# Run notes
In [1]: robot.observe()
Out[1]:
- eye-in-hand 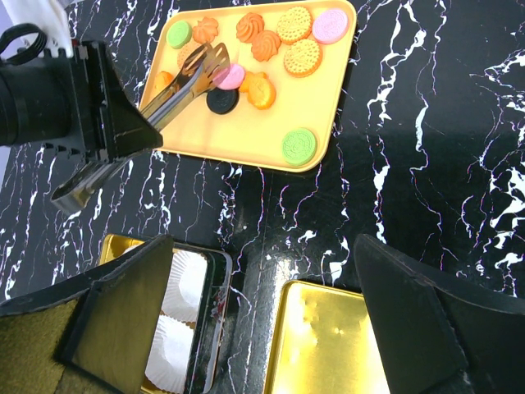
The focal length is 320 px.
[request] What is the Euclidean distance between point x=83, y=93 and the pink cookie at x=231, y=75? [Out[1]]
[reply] I'd say 21.5 cm.
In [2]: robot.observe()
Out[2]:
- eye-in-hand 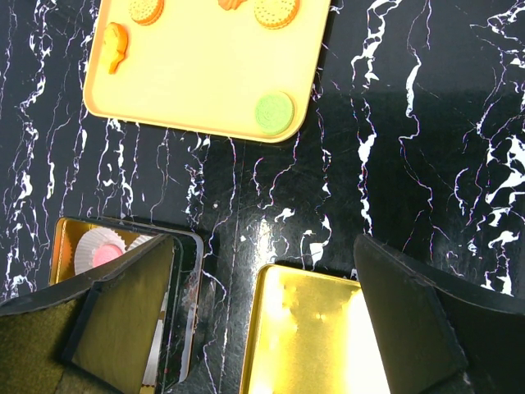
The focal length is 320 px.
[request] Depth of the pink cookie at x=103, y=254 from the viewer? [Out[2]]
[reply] About 39.6 cm.
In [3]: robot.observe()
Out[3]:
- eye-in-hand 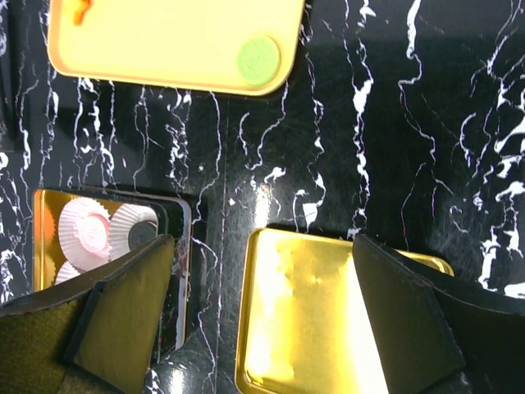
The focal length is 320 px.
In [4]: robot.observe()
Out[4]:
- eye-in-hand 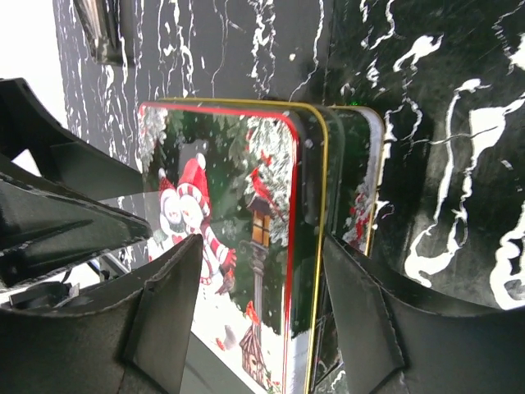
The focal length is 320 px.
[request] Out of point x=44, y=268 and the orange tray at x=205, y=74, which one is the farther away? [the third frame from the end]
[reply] Point x=44, y=268 is deeper.
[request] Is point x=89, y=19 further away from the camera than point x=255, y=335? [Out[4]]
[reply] Yes
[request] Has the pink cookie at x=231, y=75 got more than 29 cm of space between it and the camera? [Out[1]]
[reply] Yes
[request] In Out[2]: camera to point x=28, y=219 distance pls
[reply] Maybe 47.0 cm.
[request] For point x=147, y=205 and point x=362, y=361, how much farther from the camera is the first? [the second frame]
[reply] It's 9.6 cm deeper.
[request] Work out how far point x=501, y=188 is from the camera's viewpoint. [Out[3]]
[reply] Depth: 24.4 cm.
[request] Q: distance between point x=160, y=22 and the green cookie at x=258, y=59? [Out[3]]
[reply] That's roughly 12.8 cm.
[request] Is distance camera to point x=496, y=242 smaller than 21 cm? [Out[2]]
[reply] No
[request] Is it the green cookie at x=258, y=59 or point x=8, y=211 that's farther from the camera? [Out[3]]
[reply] I'd go with point x=8, y=211.
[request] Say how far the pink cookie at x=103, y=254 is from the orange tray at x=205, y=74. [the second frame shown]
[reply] I'd say 25.2 cm.
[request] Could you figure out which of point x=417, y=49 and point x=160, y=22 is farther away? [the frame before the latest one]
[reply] Probably point x=160, y=22.
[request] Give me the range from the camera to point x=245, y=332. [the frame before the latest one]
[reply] Roughly 32.7 cm.
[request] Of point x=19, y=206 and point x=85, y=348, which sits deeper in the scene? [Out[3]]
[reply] Point x=19, y=206 is farther.
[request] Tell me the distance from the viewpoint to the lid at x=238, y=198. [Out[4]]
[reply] The depth is 16.3 cm.
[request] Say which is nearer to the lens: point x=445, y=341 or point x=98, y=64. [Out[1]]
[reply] Point x=445, y=341, I think.
